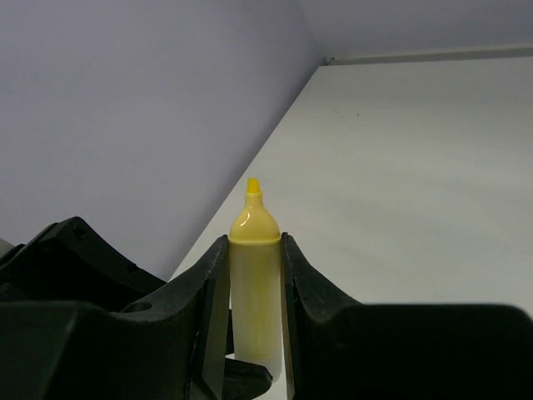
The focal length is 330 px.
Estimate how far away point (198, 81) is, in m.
0.593
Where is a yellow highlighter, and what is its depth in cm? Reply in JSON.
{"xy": [254, 292], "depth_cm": 14.4}
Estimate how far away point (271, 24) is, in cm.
65.5
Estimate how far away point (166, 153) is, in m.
0.595
